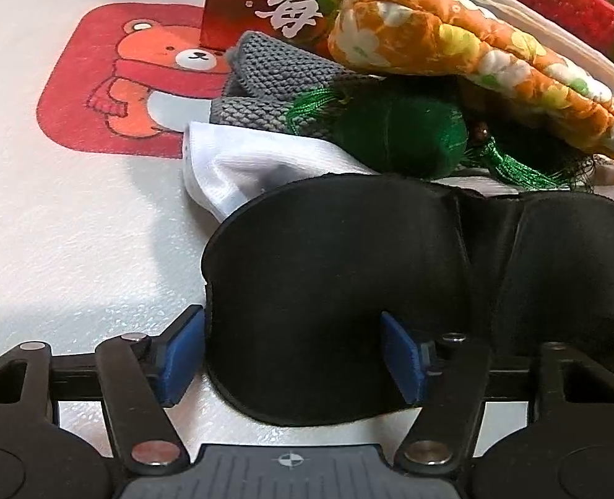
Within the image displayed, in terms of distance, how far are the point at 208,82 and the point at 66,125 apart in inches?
3.64

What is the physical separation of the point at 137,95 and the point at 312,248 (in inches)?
6.15

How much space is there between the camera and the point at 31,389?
0.072 metres

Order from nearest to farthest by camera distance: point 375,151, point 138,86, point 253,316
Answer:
point 253,316
point 375,151
point 138,86

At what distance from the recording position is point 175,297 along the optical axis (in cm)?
17.4

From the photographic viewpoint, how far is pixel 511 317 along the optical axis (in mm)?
160

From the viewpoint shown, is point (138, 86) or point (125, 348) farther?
point (138, 86)

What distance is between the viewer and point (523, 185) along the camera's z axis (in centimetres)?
20.7

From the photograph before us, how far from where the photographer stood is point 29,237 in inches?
6.63

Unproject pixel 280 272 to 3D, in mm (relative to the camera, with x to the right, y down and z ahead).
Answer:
(-9, 8, 151)

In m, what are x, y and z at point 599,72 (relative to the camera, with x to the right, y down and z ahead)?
(0.131, -0.075, 0.163)

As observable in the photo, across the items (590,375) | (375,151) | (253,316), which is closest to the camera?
(590,375)

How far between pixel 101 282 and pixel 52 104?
0.119 meters

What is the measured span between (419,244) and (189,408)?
0.327ft

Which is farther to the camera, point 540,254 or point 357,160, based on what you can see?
point 357,160

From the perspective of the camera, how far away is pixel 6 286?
0.503 feet

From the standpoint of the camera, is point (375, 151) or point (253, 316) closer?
point (253, 316)

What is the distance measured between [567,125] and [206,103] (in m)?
0.193

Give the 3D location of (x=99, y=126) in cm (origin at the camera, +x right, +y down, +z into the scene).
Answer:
(-10.8, -6.2, 21.7)

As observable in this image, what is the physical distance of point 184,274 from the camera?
18.2 centimetres

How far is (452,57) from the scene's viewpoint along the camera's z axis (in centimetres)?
14.7

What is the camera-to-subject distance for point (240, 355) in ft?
0.490

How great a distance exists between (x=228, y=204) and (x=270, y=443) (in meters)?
0.090
